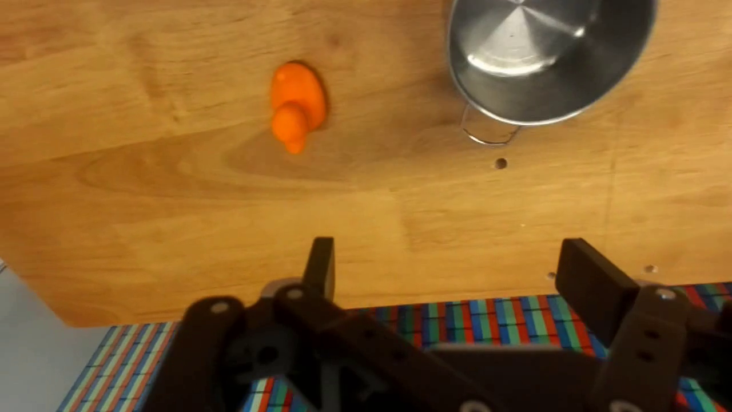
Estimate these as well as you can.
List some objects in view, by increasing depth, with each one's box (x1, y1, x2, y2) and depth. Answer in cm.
- metal pot: [447, 0, 656, 146]; 27.1 cm
- orange toy: [270, 62, 327, 154]; 27.5 cm

